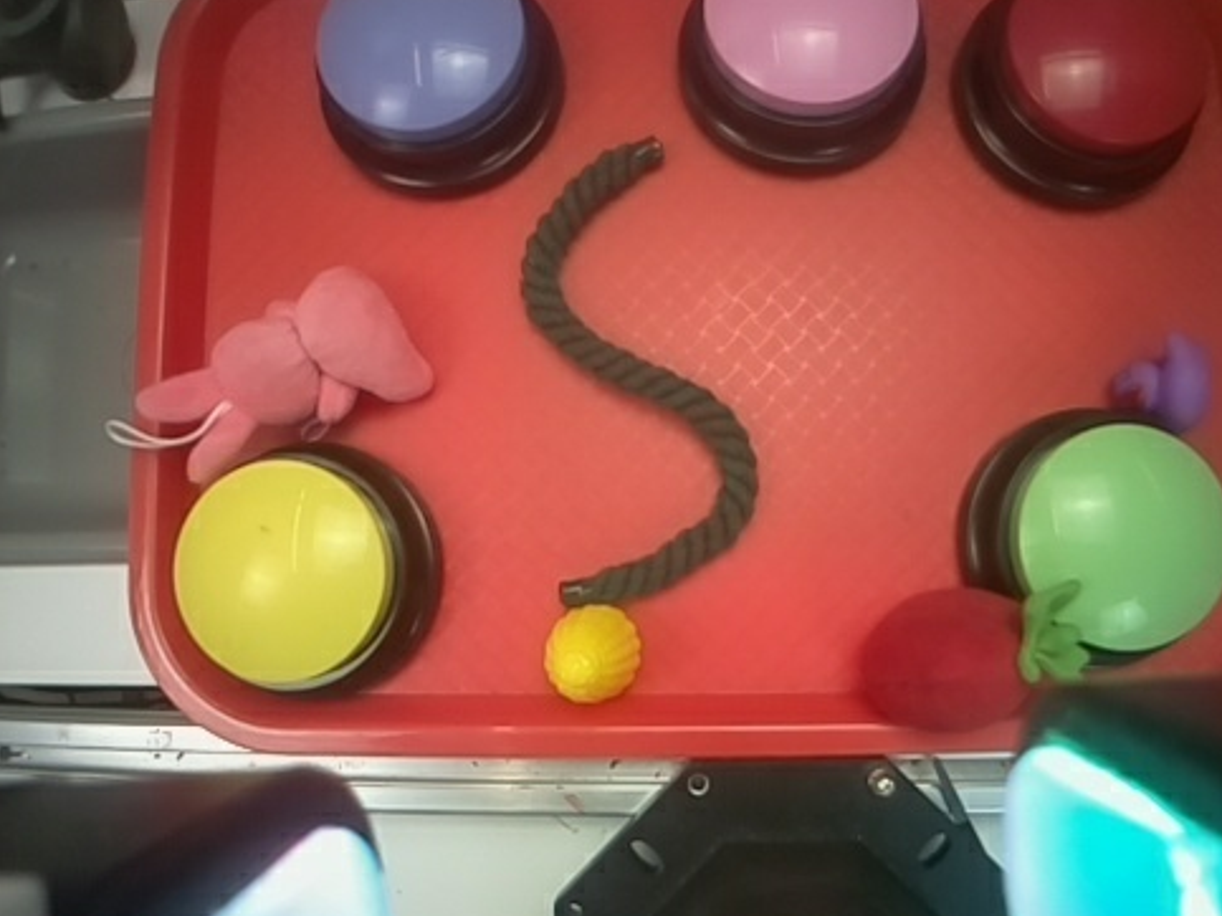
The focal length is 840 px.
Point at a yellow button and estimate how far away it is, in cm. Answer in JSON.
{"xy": [287, 568], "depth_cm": 24.5}
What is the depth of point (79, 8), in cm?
27.3
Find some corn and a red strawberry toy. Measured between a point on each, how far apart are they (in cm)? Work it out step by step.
Corn: pixel (593, 654), depth ≈ 25.5 cm
Red strawberry toy: pixel (950, 656), depth ≈ 25.3 cm
Difference in the image plane ≈ 10.9 cm
Depth difference = 25.5 - 25.3 = 0.2 cm
Straight-line distance = √(difference in the image plane² + depth difference²) = √(10.9² + 0.2²) = 10.9 cm
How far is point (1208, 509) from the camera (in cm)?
25.7
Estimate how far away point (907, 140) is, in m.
0.292
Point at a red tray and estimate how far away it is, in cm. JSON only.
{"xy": [722, 661], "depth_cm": 28.3}
